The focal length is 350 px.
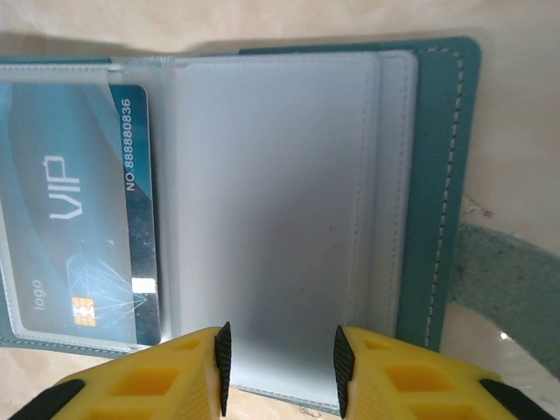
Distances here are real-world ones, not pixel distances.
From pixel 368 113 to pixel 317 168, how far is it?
18 mm

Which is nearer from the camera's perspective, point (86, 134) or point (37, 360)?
point (86, 134)

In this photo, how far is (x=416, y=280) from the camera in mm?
86

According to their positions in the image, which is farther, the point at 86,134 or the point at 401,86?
the point at 86,134

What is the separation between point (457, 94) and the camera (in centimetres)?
7.5

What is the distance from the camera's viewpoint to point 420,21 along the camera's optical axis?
80 millimetres

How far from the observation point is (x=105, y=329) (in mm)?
118

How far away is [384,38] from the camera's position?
0.271 ft

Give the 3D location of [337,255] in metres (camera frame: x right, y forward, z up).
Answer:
(0.015, 0.090, -0.011)

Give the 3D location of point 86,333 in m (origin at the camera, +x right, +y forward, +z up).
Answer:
(-0.068, 0.120, -0.042)

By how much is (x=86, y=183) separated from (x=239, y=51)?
0.061m

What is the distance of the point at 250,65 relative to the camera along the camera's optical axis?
8.8cm

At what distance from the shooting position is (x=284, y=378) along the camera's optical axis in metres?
0.103

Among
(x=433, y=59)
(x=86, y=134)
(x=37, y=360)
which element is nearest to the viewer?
(x=433, y=59)

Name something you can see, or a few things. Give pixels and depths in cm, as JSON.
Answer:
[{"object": "blue VIP card", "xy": [79, 219], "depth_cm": 10.9}]

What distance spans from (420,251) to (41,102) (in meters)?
0.116

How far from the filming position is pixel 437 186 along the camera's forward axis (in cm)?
8.0

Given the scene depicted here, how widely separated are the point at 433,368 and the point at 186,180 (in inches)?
3.06
